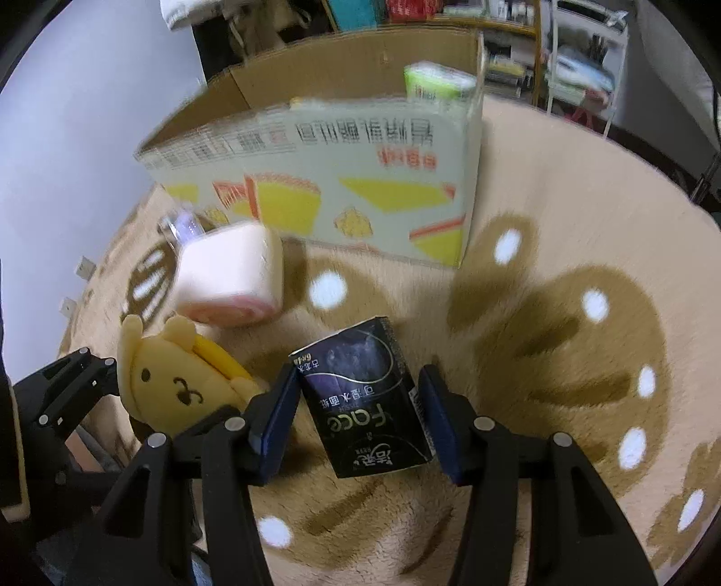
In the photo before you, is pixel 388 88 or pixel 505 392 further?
pixel 388 88

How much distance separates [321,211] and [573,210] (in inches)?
7.46

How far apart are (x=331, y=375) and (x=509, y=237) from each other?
0.481 ft

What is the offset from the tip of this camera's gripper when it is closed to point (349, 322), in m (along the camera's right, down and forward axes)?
(-0.007, -0.021, 0.047)

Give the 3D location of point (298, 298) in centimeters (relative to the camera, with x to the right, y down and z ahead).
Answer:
(-4.2, -0.1, 19.4)

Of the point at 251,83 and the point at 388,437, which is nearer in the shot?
the point at 388,437

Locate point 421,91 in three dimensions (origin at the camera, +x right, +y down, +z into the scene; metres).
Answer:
(0.044, -0.147, 0.153)

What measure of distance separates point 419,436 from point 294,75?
0.296 metres

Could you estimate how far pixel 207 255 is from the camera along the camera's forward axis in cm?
16.3

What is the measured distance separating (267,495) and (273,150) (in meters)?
0.208

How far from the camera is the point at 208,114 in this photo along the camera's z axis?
20.1 cm

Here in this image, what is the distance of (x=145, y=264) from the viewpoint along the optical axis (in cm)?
27.1

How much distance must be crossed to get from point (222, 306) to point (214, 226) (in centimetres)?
11.3

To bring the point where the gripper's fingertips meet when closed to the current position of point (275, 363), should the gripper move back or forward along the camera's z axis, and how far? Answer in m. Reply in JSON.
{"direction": "forward", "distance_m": 0.050}

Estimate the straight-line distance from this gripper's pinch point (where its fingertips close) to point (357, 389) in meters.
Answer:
0.022

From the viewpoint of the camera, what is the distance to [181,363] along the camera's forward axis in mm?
122

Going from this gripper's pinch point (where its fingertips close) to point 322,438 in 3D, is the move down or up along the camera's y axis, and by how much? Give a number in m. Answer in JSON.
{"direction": "down", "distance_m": 0.027}

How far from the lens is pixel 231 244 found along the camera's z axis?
16.1cm

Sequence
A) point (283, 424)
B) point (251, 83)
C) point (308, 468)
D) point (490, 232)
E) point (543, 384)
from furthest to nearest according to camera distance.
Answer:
point (251, 83)
point (490, 232)
point (308, 468)
point (543, 384)
point (283, 424)

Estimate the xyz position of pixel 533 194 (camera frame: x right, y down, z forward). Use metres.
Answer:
(0.137, -0.082, 0.176)

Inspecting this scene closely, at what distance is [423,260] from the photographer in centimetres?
17.0

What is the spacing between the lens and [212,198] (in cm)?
17.9

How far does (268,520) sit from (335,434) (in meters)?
0.111

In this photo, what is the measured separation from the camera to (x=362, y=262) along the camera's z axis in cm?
19.2

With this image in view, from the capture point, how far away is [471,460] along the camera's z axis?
0.213 ft

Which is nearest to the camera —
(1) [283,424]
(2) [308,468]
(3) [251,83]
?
(1) [283,424]

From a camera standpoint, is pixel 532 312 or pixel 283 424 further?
pixel 532 312
